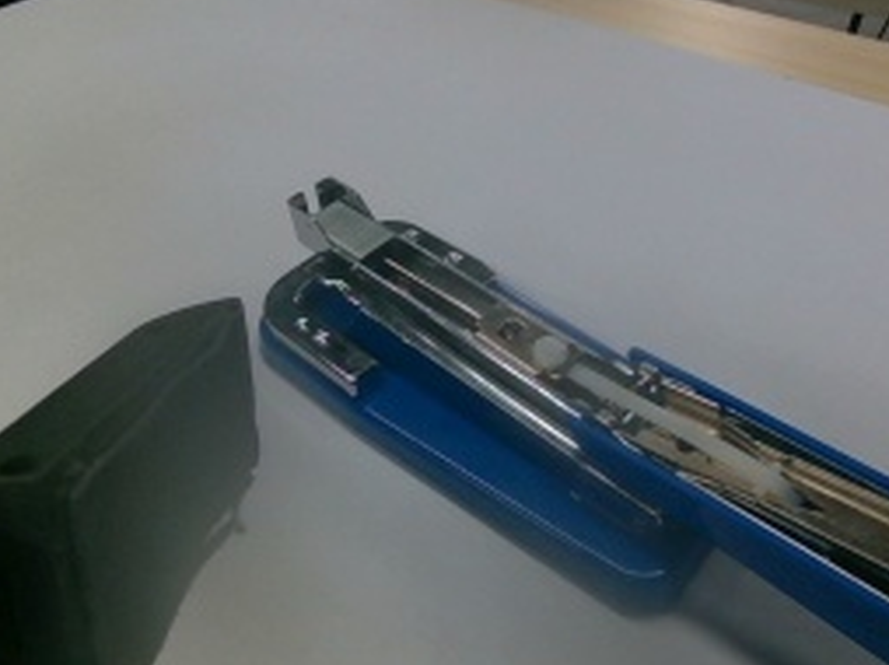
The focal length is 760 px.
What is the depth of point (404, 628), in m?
0.154
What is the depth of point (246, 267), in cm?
24.2
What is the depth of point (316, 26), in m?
0.377
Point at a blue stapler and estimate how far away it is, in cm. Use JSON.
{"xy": [624, 467], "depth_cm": 14.9}
